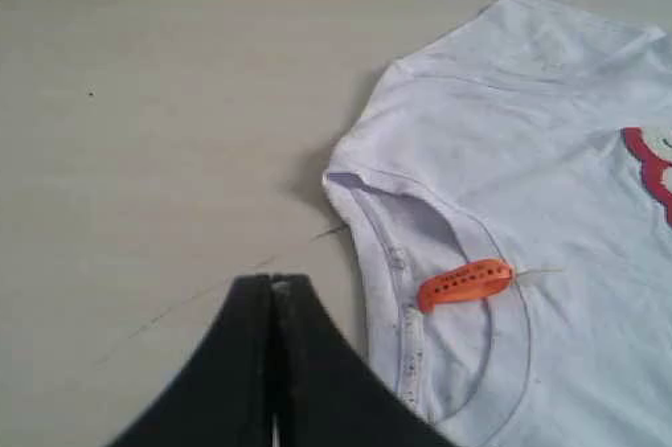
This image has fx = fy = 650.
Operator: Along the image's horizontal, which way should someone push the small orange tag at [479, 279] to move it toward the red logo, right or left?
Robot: right
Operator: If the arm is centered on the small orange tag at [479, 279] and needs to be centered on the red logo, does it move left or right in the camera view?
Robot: right
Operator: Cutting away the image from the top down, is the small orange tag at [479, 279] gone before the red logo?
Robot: no
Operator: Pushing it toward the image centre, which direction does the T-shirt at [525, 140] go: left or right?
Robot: left
